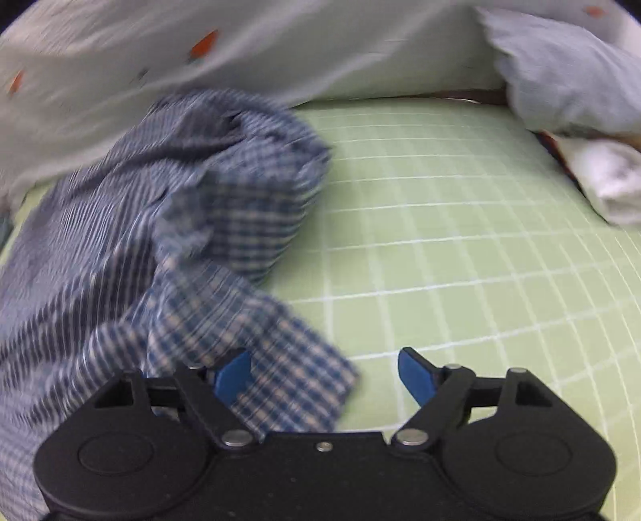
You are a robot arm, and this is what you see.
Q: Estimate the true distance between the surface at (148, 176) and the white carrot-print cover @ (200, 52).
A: roughly 24.7 centimeters
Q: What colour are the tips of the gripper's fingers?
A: Blue
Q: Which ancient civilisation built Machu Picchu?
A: The Inca
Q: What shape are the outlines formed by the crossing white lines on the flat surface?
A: They form four-sided boxes, like squares or rectangles.
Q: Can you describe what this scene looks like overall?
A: A rumpled blue and white checked cloth lies on a pale green surface with a grid of white lines. Behind it is a whitish fabric with a few orange marks, and a greyish pillow-like item sits at the upper right. The black gripper with two blue tips is visible along the bottom.
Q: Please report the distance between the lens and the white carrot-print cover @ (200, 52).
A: roughly 33.9 centimeters
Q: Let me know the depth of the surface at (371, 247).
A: roughly 23.4 centimeters
